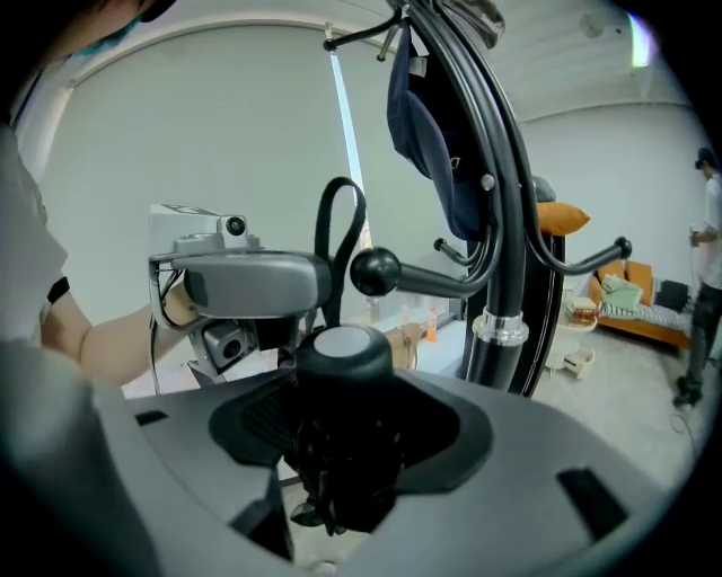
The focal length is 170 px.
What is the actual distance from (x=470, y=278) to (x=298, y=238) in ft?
2.084

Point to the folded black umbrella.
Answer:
[340,271]

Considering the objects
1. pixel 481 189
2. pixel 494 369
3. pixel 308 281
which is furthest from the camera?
pixel 494 369

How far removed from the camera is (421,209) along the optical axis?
84.5 centimetres

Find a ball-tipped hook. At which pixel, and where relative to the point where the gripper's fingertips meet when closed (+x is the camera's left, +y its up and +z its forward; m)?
(377, 271), offset (-0.015, 0.060, -0.043)

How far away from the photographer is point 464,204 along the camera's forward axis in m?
0.109

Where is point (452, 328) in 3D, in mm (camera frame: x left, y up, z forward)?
(-732, -304, 1156)

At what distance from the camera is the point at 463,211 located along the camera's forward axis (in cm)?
11.2

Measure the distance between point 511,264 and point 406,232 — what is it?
77.2cm

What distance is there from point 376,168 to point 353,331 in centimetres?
85.2

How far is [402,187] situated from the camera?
773mm

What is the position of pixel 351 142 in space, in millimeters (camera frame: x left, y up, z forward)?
(18, 661, 632)

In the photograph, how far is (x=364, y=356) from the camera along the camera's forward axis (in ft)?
0.228

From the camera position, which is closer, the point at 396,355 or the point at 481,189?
the point at 481,189

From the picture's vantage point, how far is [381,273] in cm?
6.4

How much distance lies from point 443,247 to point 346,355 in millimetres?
221

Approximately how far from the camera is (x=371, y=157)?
0.680 m

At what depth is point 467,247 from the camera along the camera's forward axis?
0.670 metres

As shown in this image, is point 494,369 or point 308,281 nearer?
point 308,281
